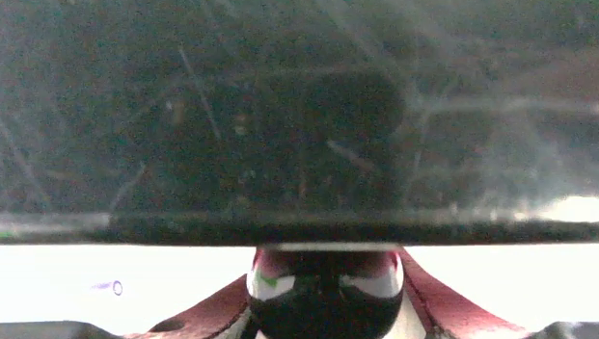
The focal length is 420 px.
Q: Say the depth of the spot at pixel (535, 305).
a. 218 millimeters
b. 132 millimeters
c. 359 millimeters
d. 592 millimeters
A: a
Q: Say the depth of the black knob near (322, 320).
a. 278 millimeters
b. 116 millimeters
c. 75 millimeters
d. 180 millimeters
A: c
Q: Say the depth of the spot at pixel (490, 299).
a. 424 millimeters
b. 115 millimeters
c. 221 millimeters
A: c
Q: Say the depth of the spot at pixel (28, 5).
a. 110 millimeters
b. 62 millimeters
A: b
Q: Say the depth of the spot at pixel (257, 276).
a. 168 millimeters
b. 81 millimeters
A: b
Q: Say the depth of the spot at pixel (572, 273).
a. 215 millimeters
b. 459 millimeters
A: a
